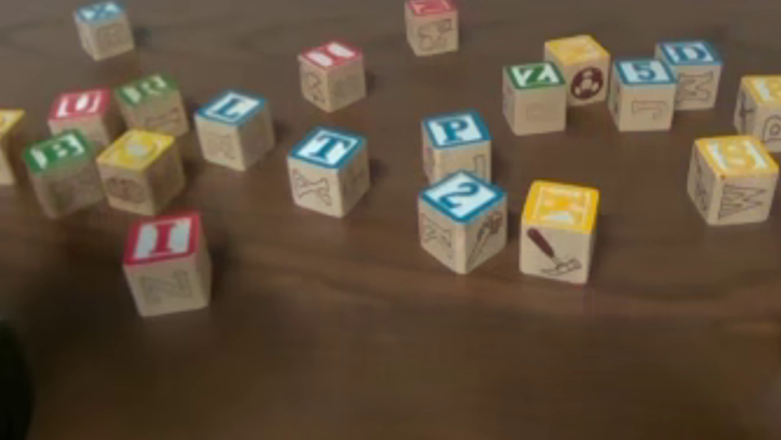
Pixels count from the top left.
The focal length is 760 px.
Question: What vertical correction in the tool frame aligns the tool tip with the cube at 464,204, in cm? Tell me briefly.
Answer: Shift 10.5cm down.

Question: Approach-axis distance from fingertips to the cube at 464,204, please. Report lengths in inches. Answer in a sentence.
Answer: The remaining forward travel before the fingers are even with the cube at 464,204 is 8.4in.

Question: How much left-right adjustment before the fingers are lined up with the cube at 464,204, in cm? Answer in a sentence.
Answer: To be in line with the cube at 464,204, the fingertips should slide 2.4cm to the right.

